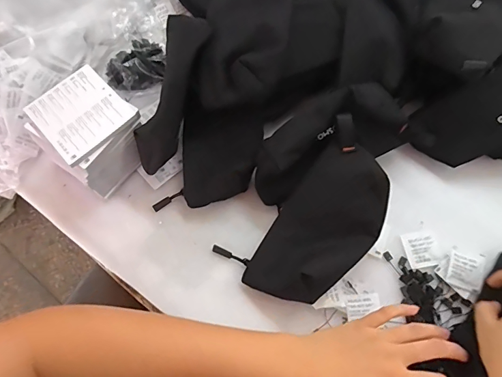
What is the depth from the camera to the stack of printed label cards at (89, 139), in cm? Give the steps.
Edge pixels: (49, 89), (133, 172)
Physical size parallel to the image plane: about 14.3 cm
Size in the image = sqrt((133 - 49)^2 + (172 - 89)^2) = 118 px
Focal length: about 390 px
Distance = focal length * physical size / size in the image = 390 * 14.3 / 118 = 47.3 cm
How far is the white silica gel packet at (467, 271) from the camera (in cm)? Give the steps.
Edge pixels: (465, 253), (457, 291)
Physical size parallel to the image plane: about 4.3 cm
Size in the image = sqrt((465 - 457)^2 + (291 - 253)^2) = 39 px
Distance = focal length * physical size / size in the image = 390 * 4.3 / 39 = 43.0 cm
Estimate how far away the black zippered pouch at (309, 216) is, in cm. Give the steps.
Edge pixels: (375, 159), (251, 288)
Physical size parallel to the image plane: about 19.3 cm
Size in the image = sqrt((375 - 251)^2 + (288 - 159)^2) = 179 px
Distance = focal length * physical size / size in the image = 390 * 19.3 / 179 = 42.1 cm
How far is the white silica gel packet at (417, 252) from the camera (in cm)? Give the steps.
Edge pixels: (416, 231), (425, 268)
Physical size parallel to the image plane: about 4.3 cm
Size in the image = sqrt((425 - 416)^2 + (268 - 231)^2) = 38 px
Distance = focal length * physical size / size in the image = 390 * 4.3 / 38 = 44.1 cm
